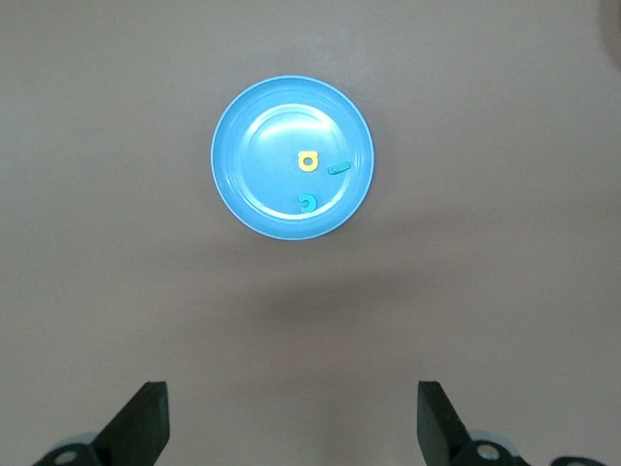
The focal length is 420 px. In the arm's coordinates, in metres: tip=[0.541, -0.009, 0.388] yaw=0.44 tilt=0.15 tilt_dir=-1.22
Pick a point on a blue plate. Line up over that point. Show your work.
Blue plate: at (291, 148)
Spot straight below the gripper: (316, 209)
Offset right in the picture ≈ -0.029 m
Offset up in the picture ≈ 0.077 m
Picture right, in the arm's axes = (cos(yaw), sin(yaw)) = (cos(0.44), sin(0.44)) = (0.905, 0.426)
Picture up, in the arm's axes = (-sin(yaw), cos(yaw)) = (-0.426, 0.905)
Move = offset right × picture right + offset up × picture up = -0.029 × (0.905, 0.426) + 0.077 × (-0.426, 0.905) = (-0.059, 0.057) m
Target = tip + move = (0.541, -0.009) + (-0.059, 0.057) = (0.482, 0.048) m
Length of the move = √((-0.059)² + 0.057²) = 0.082 m
Lined up before the move (within 0.02 m)? 0.082 ≥ 0.02, so no
